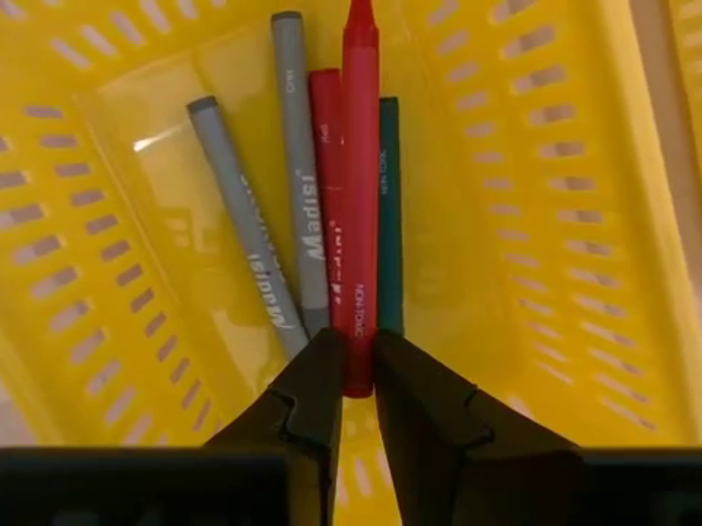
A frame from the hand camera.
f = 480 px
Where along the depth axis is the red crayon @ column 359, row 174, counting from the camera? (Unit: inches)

About 3.7 in

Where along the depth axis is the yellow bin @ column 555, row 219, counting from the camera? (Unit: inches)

About 4.3 in

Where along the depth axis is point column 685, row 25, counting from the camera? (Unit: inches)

About 5.0 in

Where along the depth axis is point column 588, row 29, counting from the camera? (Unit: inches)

About 3.2 in

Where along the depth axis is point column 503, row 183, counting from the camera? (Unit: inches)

About 4.7 in

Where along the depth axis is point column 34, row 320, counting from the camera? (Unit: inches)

About 3.1 in

